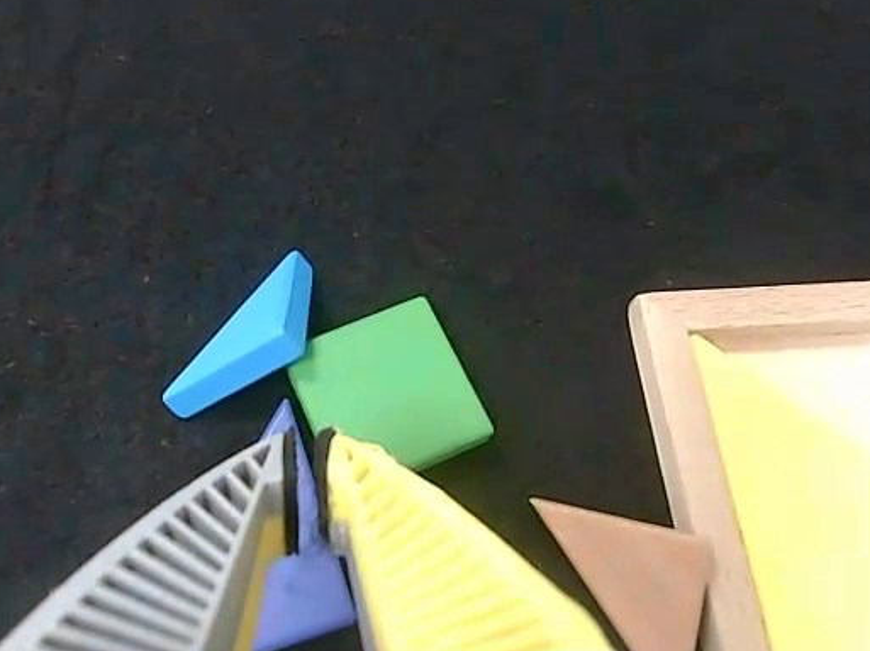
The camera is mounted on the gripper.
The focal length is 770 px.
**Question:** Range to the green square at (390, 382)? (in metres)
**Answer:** 0.167 m.

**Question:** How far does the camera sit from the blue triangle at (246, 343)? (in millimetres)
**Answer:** 164 mm.

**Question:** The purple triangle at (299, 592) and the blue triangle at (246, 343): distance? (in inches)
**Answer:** 2.0 in.

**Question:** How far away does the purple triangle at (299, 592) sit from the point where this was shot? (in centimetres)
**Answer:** 14.9 cm.

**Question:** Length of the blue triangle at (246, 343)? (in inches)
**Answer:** 1.5 in.

